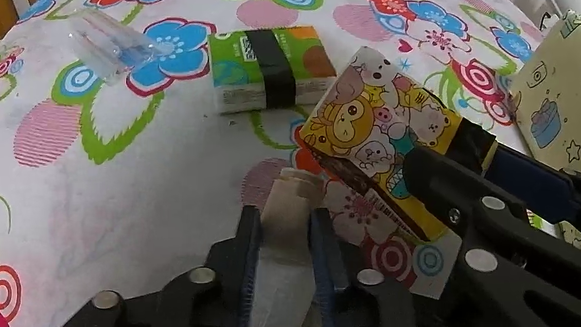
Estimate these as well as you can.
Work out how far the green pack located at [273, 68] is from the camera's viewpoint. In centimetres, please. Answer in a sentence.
Along the camera's viewing axis, the green pack located at [273, 68] is 17.6 cm out.
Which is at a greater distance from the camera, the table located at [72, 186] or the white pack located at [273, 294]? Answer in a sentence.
Checking the table located at [72, 186] against the white pack located at [273, 294], the farther from the camera turns out to be the table.
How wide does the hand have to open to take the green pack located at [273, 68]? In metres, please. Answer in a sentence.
Edge to edge, the green pack located at [273, 68] spans 0.070 m.
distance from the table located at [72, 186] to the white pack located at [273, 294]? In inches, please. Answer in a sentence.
The distance from the table located at [72, 186] to the white pack located at [273, 294] is 4.7 in.
